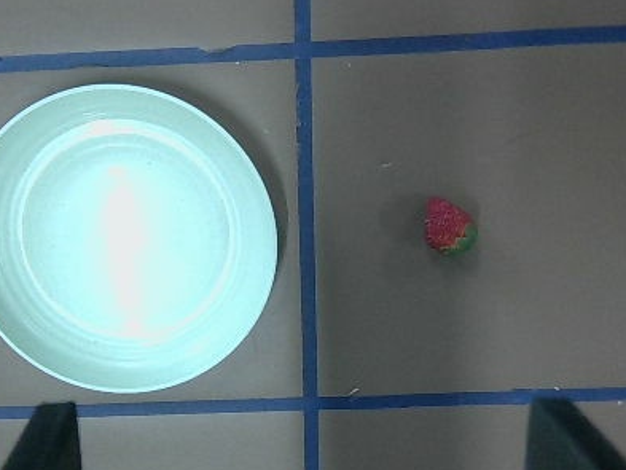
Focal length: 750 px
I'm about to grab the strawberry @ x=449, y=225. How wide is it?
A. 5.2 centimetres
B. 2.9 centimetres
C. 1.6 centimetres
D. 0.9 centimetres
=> B. 2.9 centimetres
